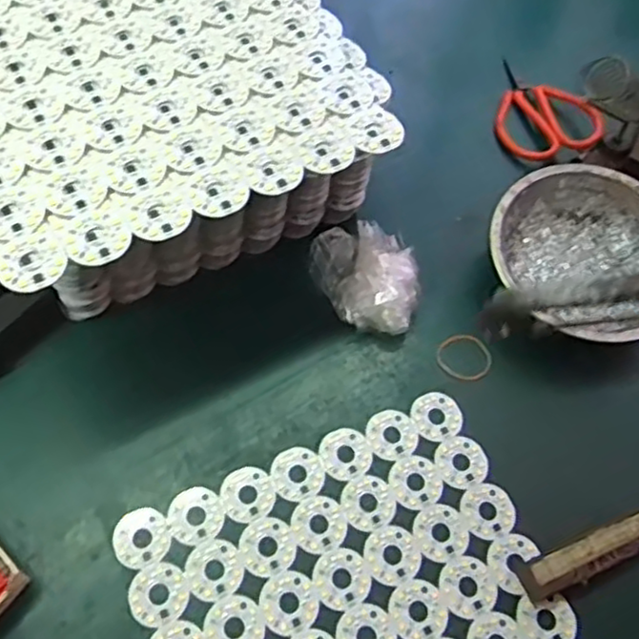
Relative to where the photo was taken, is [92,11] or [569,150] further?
[569,150]

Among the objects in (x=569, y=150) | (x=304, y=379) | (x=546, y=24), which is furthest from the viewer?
(x=546, y=24)

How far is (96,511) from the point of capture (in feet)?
1.262

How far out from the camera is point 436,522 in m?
0.393

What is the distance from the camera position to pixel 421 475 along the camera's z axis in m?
0.404

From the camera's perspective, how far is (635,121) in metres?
0.489

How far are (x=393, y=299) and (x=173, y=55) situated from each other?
194mm

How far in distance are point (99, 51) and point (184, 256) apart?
0.127 metres

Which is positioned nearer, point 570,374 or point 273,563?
point 273,563

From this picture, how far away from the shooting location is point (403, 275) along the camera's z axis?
439mm

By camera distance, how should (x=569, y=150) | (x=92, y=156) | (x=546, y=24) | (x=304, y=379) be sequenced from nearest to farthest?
(x=92, y=156)
(x=304, y=379)
(x=569, y=150)
(x=546, y=24)

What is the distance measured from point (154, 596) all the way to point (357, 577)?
0.108 m

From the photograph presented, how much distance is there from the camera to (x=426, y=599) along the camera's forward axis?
1.224ft

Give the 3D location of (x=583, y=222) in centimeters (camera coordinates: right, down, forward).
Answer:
(18.6, -6.9, 48.2)

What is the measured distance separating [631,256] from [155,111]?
0.326 m

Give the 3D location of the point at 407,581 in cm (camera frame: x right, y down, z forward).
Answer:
(4.8, 14.2, 37.7)

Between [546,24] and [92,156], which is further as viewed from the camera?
[546,24]

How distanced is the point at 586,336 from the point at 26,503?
337mm

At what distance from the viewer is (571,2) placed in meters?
0.748

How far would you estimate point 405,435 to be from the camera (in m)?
0.416

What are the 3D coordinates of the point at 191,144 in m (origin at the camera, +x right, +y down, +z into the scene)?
(-0.066, -0.090, 0.348)

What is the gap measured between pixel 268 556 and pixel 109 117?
0.818 feet

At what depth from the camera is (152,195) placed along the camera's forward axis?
0.331m
